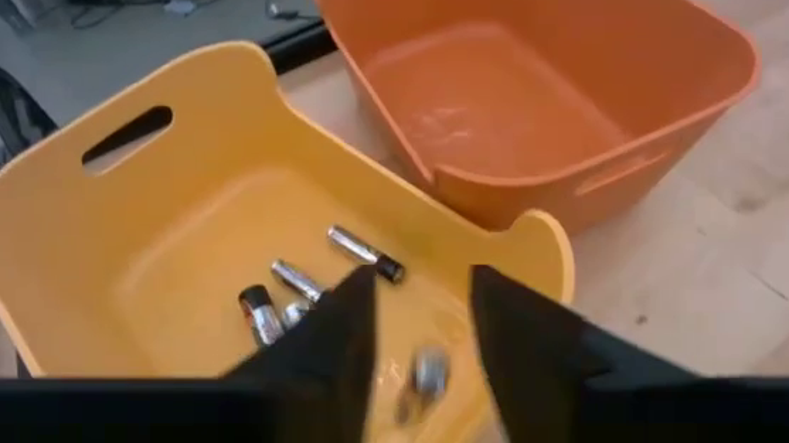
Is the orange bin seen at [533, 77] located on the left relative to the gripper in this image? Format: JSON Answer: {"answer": false}
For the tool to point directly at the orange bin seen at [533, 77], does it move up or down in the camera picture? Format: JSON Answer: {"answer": "up"}
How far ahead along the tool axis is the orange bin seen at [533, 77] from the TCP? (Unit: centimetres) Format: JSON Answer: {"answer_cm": 21.5}
